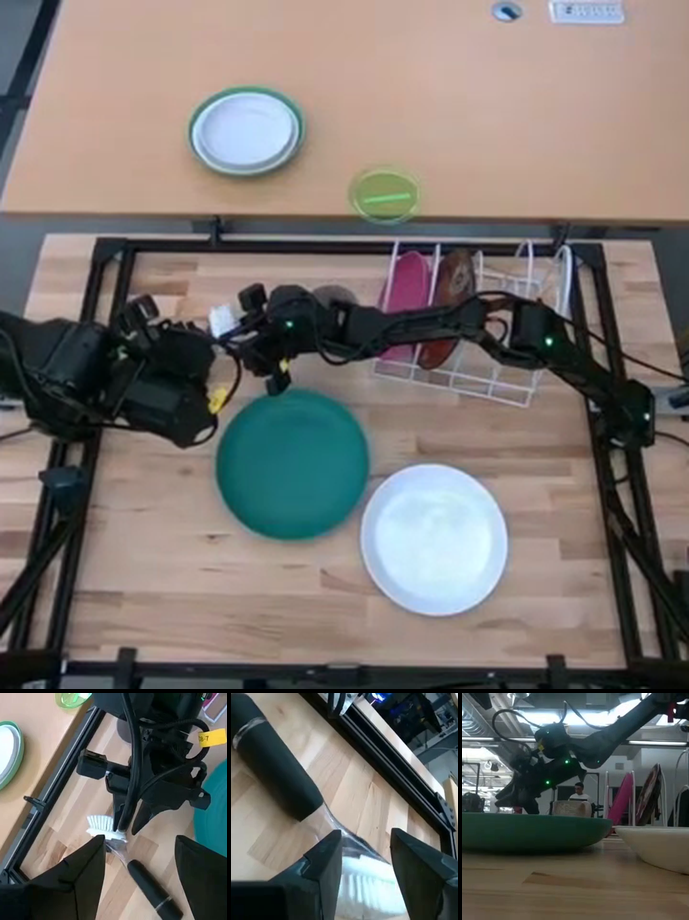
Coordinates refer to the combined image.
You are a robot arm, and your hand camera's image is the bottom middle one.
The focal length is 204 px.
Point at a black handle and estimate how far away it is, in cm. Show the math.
Position in the image: (269, 768)
Endpoints: (249, 768), (283, 742)
Span in the image = √((283 - 249)² + (768 - 742)²) = 43 px
Physical span ≈ 3.5 cm
Distance from the camera = focal length · physical span / span in the image = 204 · 3.5 / 43 = 16.6 cm
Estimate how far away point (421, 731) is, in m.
2.057
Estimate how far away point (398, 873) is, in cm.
9.0
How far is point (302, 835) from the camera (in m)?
0.183
